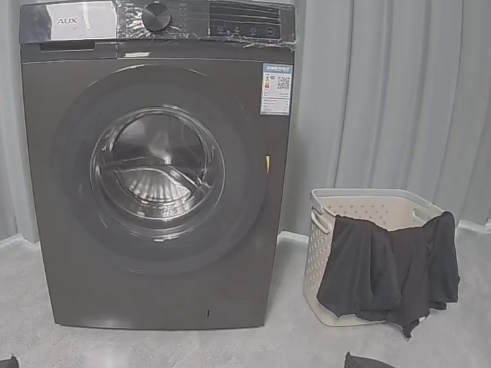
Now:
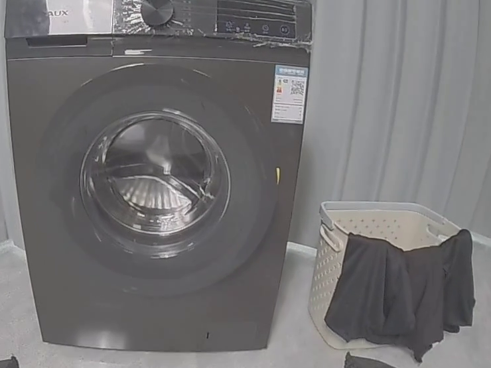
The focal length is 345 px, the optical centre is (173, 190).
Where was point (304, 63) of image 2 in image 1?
[289, 61]
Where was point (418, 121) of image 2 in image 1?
[405, 112]
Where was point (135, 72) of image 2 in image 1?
[136, 73]
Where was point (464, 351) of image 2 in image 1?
[452, 327]
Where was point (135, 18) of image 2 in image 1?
[137, 24]
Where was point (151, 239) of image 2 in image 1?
[154, 223]
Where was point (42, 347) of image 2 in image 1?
[54, 329]
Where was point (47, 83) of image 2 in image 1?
[57, 84]
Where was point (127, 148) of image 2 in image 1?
[130, 142]
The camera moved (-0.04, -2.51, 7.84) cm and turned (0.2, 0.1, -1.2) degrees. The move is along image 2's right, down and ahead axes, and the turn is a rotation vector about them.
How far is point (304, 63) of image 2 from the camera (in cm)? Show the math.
Same point in image 1: (289, 61)
Lens distortion: too large to triangulate
Estimated depth ≈ 62.3 cm
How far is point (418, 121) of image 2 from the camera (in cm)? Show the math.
Same point in image 1: (405, 112)
Lens distortion: too large to triangulate
Estimated depth ≈ 122.1 cm
